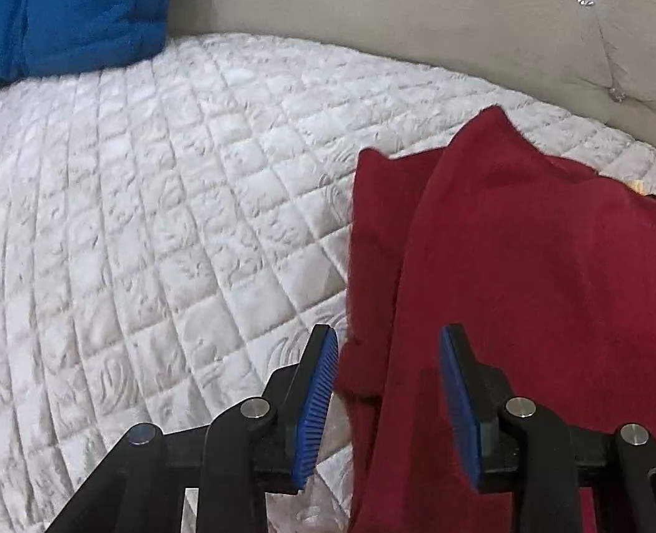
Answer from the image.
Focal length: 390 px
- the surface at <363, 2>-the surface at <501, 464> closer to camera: The surface at <501, 464>
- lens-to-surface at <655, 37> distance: 8.7 in
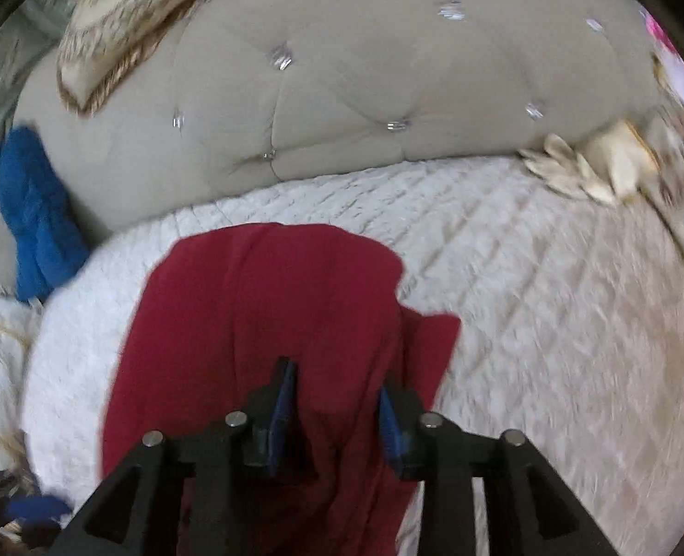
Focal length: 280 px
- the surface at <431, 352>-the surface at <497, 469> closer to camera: The surface at <497, 469>
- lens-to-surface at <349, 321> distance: 4.8 in
